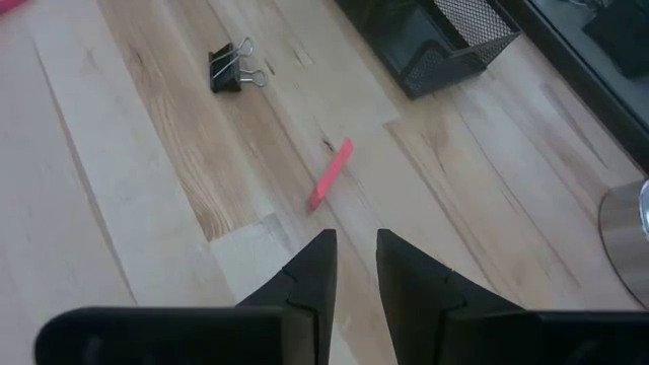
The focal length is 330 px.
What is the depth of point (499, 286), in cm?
23.0
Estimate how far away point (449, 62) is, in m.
0.256
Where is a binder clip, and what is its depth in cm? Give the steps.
Location: (228, 75)
Endpoints: (227, 44), (241, 89)
Apparent size = sqrt((241 - 227)^2 + (89 - 44)^2) = 47 px
Physical size: about 3.4 cm
Distance from the camera = focal length * physical size / apparent size = 330 * 3.4 / 47 = 23.9 cm
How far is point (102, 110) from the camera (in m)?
0.203
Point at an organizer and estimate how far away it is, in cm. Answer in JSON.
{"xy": [460, 31], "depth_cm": 32.6}
